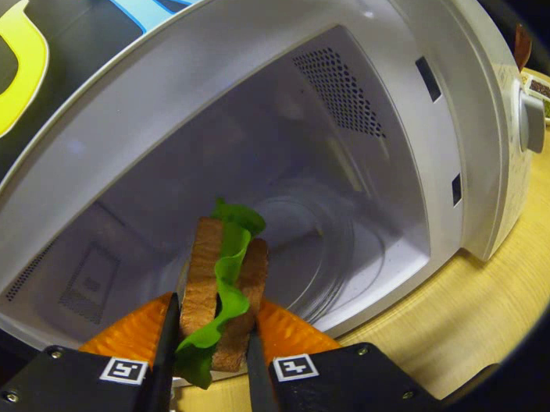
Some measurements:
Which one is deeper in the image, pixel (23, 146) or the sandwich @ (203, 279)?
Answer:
pixel (23, 146)
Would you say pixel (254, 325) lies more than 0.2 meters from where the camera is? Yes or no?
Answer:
no
